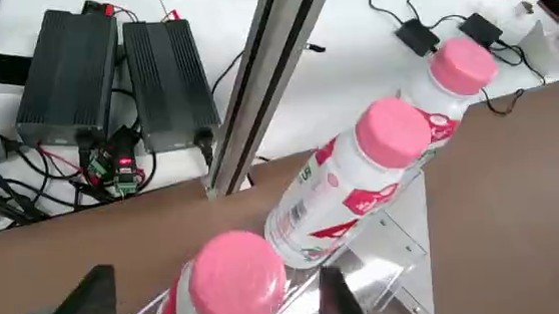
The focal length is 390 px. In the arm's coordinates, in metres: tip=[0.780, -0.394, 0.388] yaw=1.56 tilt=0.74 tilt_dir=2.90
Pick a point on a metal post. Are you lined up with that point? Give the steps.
Metal post: at (268, 53)
Spot straight below the gripper: (219, 275)
Error right in the picture ≈ 0.050 m
Error up in the picture ≈ 0.225 m
Picture right, in the arm's axes = (cos(yaw), sin(yaw)) = (cos(1.56), sin(1.56)) = (0.011, 1.000)
Picture up, in the arm's axes = (-sin(yaw), cos(yaw)) = (-1.000, 0.011)
Move = error right × picture right + error up × picture up = 0.050 × (0.011, 1.000) + 0.225 × (-1.000, 0.011) = (-0.224, 0.052) m
New position = tip + move = (0.780, -0.394) + (-0.224, 0.052) = (0.556, -0.342) m
Length of the move = √((-0.224)² + 0.052²) = 0.230 m
Lined up (within 0.02 m)? 0.230 ≥ 0.02, so no
